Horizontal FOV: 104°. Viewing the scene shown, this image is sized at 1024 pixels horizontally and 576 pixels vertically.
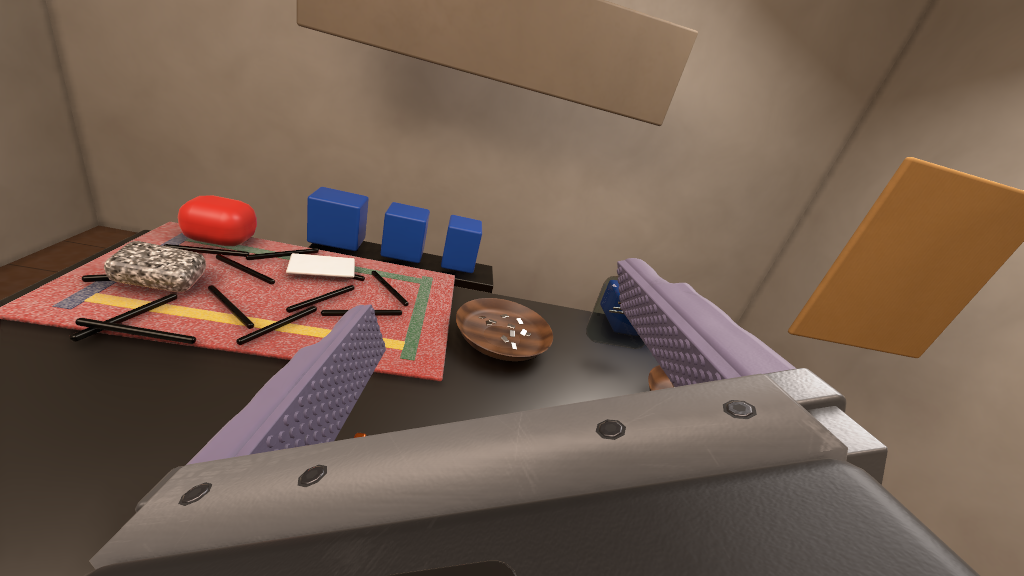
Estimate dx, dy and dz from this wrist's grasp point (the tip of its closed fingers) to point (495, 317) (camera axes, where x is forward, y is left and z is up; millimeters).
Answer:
(779, 33, -62)

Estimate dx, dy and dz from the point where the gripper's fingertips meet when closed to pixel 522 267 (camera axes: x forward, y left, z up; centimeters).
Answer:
(244.2, -7.5, 14.1)

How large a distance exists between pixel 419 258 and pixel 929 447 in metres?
2.292

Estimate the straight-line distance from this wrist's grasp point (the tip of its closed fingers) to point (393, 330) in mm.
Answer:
690

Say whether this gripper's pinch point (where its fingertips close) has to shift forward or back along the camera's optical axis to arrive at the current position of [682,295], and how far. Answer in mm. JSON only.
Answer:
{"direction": "back", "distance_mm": 52}

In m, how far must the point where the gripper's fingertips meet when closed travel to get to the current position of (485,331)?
0.735

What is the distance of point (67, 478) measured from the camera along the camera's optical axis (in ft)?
1.519

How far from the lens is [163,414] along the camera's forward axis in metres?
0.559

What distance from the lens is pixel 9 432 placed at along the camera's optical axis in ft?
1.609

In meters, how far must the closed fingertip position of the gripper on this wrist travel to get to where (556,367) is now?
0.714

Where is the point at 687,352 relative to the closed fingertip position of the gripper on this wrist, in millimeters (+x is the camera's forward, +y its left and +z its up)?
(-74, -55, -9)

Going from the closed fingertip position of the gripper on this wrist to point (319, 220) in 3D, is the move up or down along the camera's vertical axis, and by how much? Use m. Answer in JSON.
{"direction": "up", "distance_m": 0.251}

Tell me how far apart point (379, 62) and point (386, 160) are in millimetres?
477

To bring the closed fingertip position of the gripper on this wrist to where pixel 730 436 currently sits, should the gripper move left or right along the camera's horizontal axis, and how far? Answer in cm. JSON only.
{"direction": "right", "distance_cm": 3.9}

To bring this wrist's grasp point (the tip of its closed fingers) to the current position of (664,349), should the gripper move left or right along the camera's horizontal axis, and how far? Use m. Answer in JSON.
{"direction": "right", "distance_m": 0.056}

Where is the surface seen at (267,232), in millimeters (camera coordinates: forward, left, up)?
(2403, 1448, 329)

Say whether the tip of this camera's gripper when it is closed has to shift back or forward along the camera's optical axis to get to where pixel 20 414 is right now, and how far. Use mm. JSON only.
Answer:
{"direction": "forward", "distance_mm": 326}

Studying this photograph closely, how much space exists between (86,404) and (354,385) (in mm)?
656

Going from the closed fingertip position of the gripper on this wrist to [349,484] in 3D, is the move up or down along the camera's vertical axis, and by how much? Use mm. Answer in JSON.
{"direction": "down", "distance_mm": 23}

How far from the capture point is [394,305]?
2.980ft
